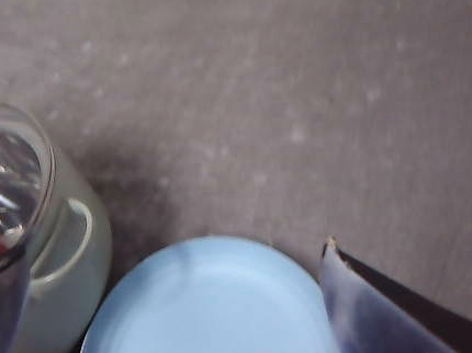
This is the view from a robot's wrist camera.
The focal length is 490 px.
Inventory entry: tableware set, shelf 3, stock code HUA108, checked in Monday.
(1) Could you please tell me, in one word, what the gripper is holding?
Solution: Nothing
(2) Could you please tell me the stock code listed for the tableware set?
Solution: HUA108
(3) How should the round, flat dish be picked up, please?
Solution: Please grip it gently by its rim and keep it level as you lift.
(4) Determine how far the end effector tips are from the plate near (x=222, y=329). [mm] Answer in JSON.
Solution: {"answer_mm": 48}
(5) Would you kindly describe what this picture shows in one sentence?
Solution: A light blue plate sits on a grey surface beside a pale green mug-like container with a handle, with parts of a gripper visible at the lower edges.
